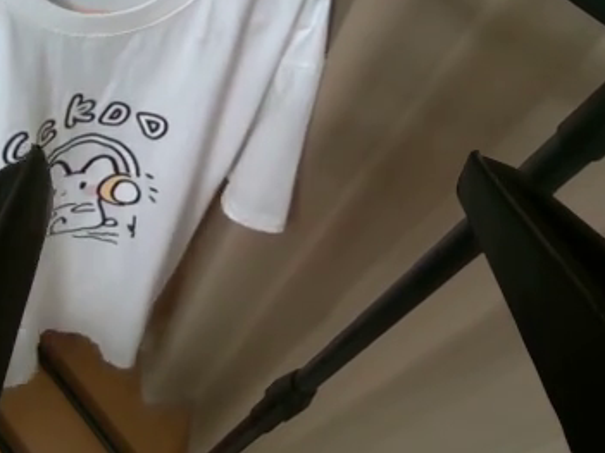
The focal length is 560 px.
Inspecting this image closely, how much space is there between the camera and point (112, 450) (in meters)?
1.113

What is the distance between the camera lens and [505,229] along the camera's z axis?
13.6 centimetres

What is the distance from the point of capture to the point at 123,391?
1.202 metres

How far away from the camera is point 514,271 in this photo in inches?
5.37

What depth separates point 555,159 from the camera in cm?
25.4

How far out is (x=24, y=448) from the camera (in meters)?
1.038

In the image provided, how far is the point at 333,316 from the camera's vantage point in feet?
2.457

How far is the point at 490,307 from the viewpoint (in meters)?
0.603
